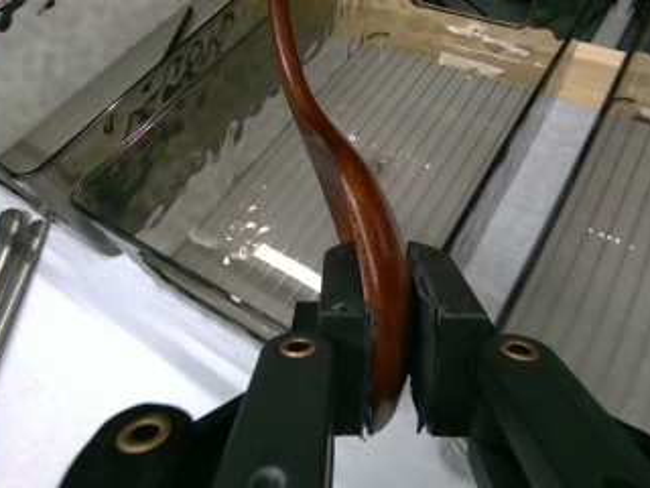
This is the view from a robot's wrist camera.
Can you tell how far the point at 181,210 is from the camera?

around 255 mm

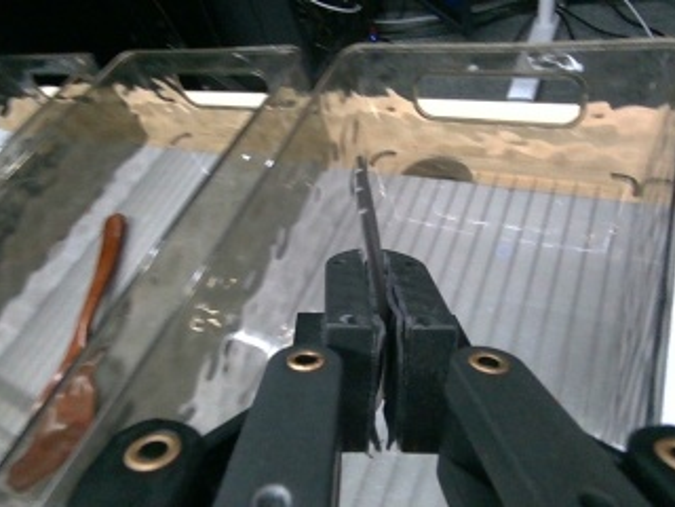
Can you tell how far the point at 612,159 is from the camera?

around 231 mm

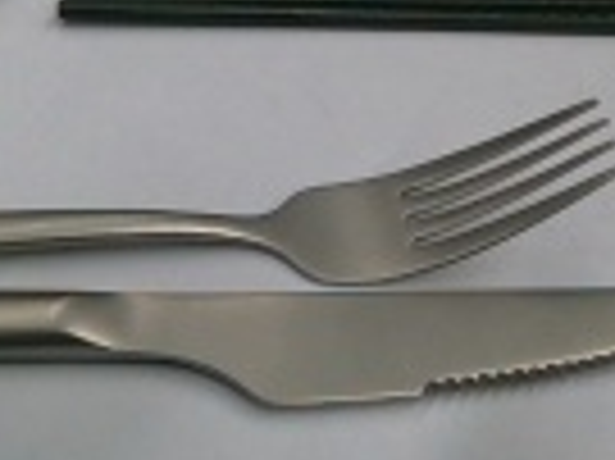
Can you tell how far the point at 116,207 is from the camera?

around 186 mm

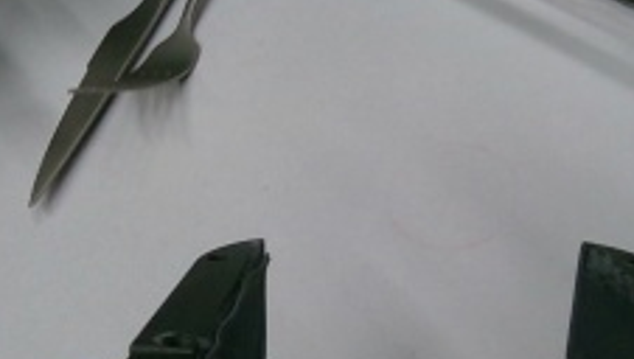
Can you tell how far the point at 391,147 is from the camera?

around 199 mm

